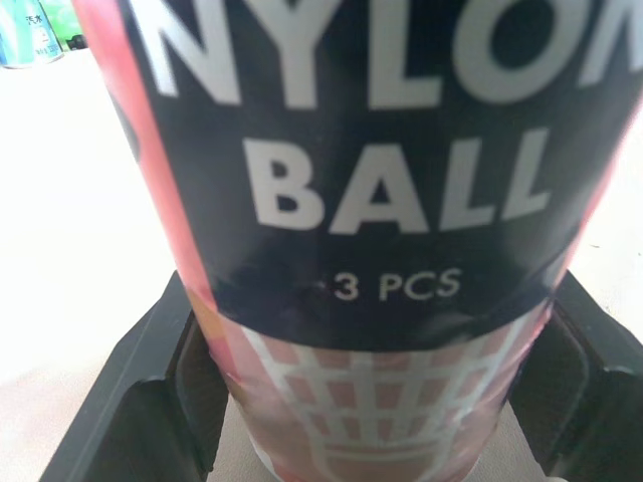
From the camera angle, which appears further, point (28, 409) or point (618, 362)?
point (28, 409)

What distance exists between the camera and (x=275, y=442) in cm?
6.7

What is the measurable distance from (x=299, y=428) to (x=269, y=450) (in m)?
0.01

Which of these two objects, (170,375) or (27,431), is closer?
(170,375)

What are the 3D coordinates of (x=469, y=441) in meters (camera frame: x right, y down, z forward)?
(0.025, 0.034, 0.066)

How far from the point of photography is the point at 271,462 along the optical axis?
74 millimetres

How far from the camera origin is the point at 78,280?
0.13 meters

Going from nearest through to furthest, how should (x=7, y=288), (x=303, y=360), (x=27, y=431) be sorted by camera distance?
(x=303, y=360) → (x=27, y=431) → (x=7, y=288)

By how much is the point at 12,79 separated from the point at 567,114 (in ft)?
1.68

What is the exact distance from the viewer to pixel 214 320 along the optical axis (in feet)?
0.18

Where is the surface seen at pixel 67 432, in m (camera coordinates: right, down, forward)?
(-0.034, 0.026, 0.052)

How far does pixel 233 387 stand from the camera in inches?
2.57

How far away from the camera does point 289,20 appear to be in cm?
3.4

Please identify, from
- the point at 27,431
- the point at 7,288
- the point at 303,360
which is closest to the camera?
the point at 303,360

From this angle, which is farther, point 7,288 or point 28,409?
point 7,288

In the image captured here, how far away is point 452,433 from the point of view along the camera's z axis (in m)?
0.06

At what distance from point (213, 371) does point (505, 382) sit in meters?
0.05

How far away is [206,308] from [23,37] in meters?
0.51

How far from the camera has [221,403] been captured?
0.07m

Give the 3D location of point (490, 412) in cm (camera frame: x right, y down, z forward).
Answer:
(2.8, 2.8, 6.5)

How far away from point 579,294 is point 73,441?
0.256 feet

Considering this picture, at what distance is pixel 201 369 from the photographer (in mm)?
63
